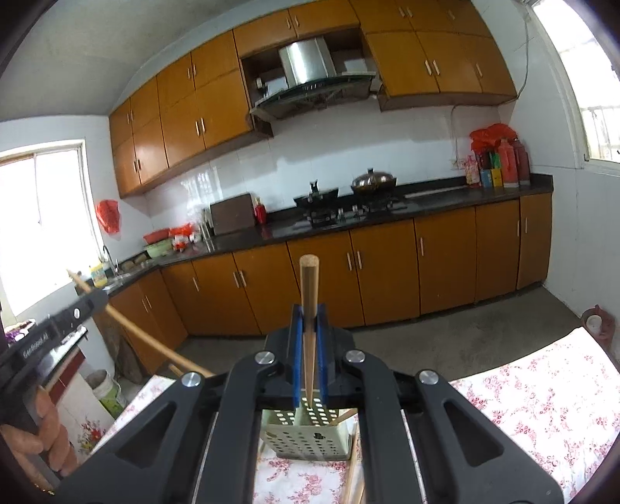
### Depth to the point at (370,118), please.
Its depth is about 5.2 ft.

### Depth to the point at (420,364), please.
Its depth is about 3.6 ft.

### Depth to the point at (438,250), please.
Its depth is about 4.1 ft.

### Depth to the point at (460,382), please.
Its depth is about 1.2 ft.

